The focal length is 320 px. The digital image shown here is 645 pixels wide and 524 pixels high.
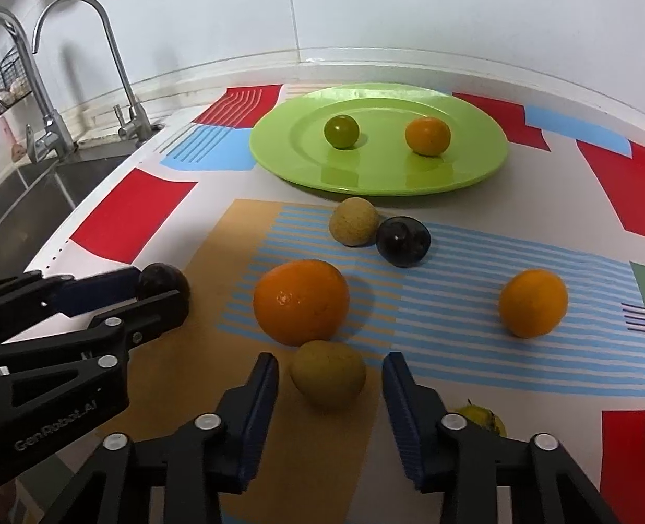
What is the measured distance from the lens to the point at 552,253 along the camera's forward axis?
6.34 inches

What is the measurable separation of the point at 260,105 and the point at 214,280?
0.267 m

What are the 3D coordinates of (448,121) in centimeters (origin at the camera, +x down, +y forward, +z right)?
(-13.3, 26.4, 11.7)

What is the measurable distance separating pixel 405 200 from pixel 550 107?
0.255 m

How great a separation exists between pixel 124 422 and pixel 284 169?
0.599ft

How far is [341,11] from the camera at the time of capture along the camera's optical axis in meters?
0.285

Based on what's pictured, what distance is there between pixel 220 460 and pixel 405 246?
0.124 meters

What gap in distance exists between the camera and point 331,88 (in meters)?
0.317

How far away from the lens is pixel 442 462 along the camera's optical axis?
5.8 centimetres

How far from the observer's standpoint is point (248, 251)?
0.187 meters

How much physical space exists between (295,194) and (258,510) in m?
0.189

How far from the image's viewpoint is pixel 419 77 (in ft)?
1.010

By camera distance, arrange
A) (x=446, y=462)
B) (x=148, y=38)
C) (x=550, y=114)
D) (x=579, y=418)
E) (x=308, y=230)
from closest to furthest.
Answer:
(x=446, y=462), (x=579, y=418), (x=308, y=230), (x=550, y=114), (x=148, y=38)

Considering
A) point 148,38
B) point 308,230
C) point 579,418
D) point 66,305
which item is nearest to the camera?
point 579,418

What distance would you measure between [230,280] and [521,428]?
0.162 metres

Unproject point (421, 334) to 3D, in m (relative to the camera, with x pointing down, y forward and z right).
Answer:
(0.033, 0.139, 0.045)

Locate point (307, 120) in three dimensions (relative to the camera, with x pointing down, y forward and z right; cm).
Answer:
(-13.4, 28.5, -1.5)

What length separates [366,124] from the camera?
0.908 ft

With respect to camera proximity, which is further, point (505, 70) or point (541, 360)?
point (505, 70)

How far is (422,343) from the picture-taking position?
0.446 ft

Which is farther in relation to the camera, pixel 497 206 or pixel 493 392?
pixel 497 206

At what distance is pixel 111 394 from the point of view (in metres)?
0.077
